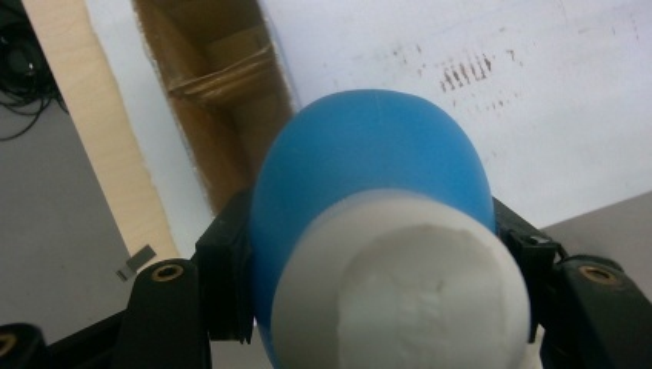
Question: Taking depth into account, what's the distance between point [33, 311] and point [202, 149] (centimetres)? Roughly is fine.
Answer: 137 centimetres

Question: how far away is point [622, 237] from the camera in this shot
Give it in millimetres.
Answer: 1098 millimetres

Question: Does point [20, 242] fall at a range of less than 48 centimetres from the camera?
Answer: Nope

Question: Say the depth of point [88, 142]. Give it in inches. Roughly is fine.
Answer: 19 inches

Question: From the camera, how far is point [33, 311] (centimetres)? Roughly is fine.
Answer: 119 centimetres

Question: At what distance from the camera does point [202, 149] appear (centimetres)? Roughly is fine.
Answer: 32 centimetres

